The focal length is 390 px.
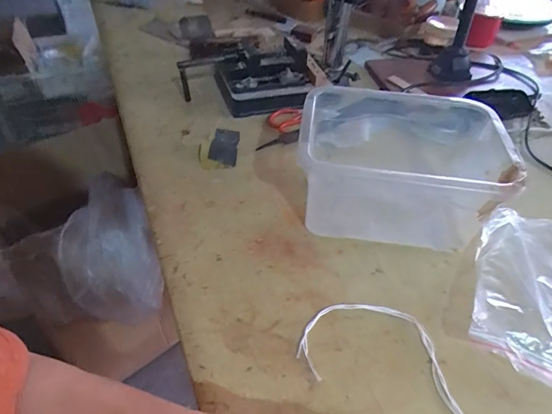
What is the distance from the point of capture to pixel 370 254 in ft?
1.587

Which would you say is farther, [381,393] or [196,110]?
[196,110]

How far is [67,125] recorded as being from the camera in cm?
163.5

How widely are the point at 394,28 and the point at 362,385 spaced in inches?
38.10

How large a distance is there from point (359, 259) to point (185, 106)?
1.460ft

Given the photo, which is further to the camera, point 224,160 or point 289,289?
point 224,160

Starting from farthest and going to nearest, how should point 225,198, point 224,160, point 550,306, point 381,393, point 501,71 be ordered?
1. point 501,71
2. point 224,160
3. point 225,198
4. point 550,306
5. point 381,393

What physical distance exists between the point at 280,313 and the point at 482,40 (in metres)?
0.945

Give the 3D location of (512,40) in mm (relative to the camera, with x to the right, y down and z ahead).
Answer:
(641, -451, 1064)

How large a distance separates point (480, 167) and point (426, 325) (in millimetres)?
208

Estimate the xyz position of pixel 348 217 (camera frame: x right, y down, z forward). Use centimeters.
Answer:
(9.2, 1.3, 49.6)

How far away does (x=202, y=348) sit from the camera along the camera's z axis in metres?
0.383

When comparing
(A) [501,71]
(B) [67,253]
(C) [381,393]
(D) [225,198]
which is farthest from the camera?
(A) [501,71]

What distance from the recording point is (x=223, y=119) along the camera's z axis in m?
0.677

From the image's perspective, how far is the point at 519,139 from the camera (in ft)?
2.264

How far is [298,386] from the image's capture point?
36.3cm

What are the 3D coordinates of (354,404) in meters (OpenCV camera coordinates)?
(0.071, 0.178, 0.353)

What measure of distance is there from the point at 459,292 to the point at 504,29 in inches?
38.63

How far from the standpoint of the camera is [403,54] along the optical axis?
0.899m

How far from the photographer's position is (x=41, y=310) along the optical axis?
0.756 meters

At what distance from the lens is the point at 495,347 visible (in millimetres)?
372

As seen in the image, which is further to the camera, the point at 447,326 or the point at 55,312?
the point at 55,312

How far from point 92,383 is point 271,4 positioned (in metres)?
1.243
